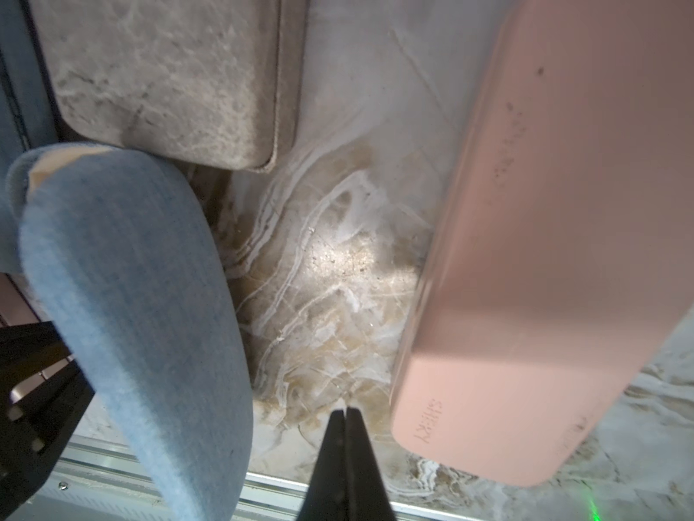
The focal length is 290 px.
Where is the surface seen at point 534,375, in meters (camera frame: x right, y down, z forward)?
(0.063, 0.036, 0.099)

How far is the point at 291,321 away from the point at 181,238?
0.231ft

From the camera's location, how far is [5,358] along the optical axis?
111 mm

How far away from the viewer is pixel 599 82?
0.064 metres

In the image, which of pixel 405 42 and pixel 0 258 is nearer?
pixel 405 42

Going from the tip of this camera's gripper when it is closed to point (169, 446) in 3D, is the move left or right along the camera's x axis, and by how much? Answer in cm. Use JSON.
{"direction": "left", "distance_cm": 6.1}

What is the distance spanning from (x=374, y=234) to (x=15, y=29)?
0.495 feet

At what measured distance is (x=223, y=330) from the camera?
0.400 feet

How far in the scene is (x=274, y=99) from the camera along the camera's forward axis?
0.297 ft

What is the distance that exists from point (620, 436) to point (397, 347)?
0.371 ft

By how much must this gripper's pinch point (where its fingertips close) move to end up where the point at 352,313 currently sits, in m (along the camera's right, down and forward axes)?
(0.002, -0.026, 0.047)

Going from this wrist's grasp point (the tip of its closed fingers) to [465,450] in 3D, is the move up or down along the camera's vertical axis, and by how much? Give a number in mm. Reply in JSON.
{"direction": "down", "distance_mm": 23}

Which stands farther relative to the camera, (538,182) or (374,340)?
(374,340)

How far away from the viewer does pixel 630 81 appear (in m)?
0.063

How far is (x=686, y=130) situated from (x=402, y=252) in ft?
0.268

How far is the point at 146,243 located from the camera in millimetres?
87

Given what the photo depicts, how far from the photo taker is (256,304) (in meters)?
0.152

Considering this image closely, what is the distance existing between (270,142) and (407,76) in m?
0.049

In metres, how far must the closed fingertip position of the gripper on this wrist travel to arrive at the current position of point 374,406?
0.078

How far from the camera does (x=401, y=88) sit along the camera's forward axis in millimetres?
98

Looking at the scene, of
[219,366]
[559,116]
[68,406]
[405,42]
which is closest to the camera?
[559,116]

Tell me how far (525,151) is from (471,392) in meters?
0.079

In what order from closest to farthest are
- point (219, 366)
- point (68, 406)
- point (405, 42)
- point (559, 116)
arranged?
point (559, 116) < point (405, 42) < point (219, 366) < point (68, 406)

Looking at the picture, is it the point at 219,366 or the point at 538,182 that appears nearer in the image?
the point at 538,182

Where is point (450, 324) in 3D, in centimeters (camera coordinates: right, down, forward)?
(3.4, 2.0, 9.8)

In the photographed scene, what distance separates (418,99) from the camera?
3.87 inches

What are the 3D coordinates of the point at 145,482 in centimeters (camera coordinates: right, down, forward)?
(-19.1, 19.6, 27.8)
